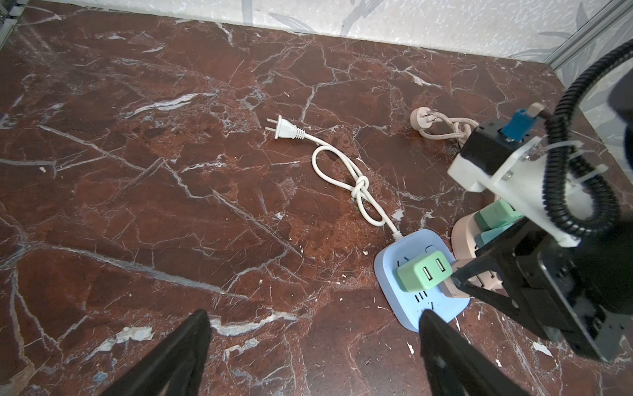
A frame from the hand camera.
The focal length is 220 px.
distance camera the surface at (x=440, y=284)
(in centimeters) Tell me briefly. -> In this image, the depth of the surface at (x=440, y=284) is roughly 25.9 centimeters.
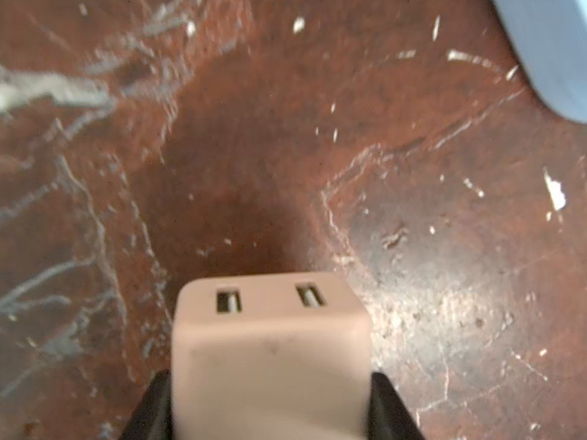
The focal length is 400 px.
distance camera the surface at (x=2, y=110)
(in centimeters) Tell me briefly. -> In this image, the depth of the surface at (x=2, y=110) is roughly 10.3 centimeters.
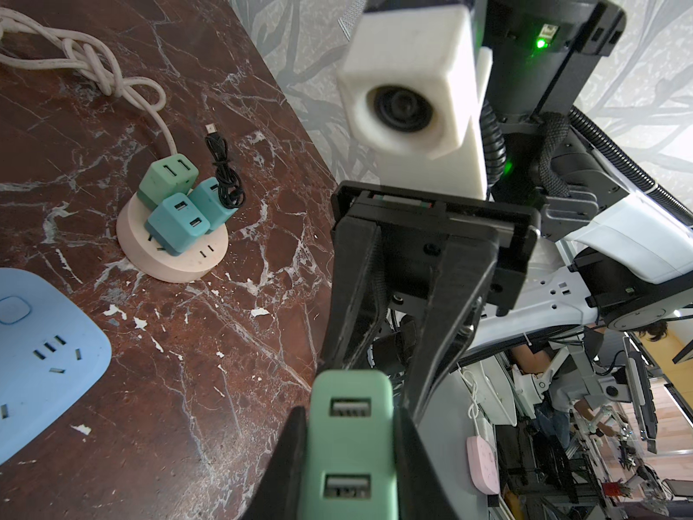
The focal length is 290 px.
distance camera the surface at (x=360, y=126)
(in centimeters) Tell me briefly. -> In this image, the depth of the surface at (x=360, y=126) is roughly 9.1 centimeters.
